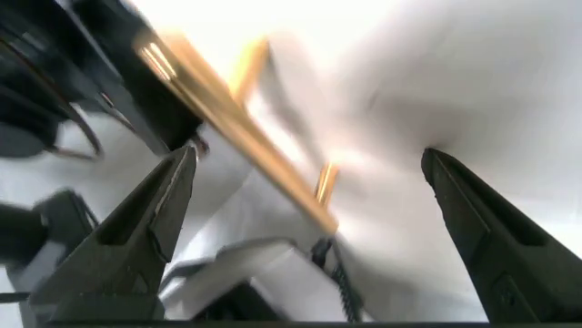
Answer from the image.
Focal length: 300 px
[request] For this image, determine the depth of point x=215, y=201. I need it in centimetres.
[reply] approximately 89.3 centimeters
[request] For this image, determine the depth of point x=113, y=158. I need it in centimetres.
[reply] approximately 62.6 centimeters
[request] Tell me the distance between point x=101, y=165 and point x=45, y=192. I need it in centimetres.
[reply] approximately 10.9 centimeters
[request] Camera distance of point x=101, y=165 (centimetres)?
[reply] approximately 62.3 centimeters
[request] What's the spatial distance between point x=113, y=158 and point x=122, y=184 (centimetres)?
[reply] approximately 7.6 centimeters
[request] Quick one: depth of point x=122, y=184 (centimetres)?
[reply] approximately 67.3 centimeters
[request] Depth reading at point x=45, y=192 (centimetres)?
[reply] approximately 58.0 centimeters
